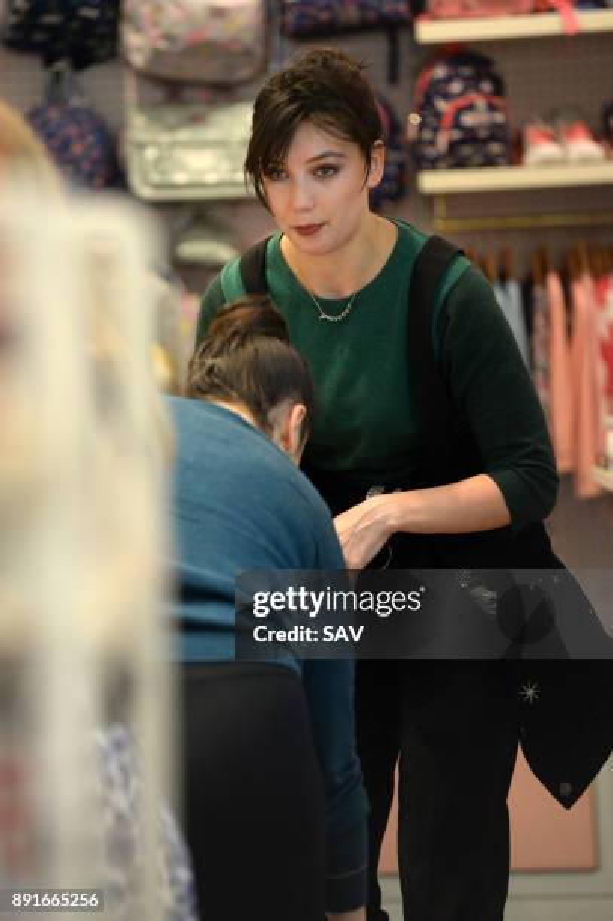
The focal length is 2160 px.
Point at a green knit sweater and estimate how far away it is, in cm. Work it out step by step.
Location: (383, 376)
Edge pixels: (229, 265), (555, 467)
Apparent size = sqrt((555 - 229)**2 + (467 - 265)**2) = 384 px
True size ~ 58.3 cm
Depth = focal length * true size / apparent size = 2160 * 58.3 / 384 = 327.9 cm
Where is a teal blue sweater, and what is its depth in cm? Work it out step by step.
Location: (243, 538)
Edge pixels: (198, 402), (365, 894)
Apparent size = sqrt((365 - 198)**2 + (894 - 402)**2) = 520 px
True size ~ 68.9 cm
Depth = focal length * true size / apparent size = 2160 * 68.9 / 520 = 286.2 cm
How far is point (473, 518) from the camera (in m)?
3.269
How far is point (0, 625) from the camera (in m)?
2.018
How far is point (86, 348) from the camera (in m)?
2.038
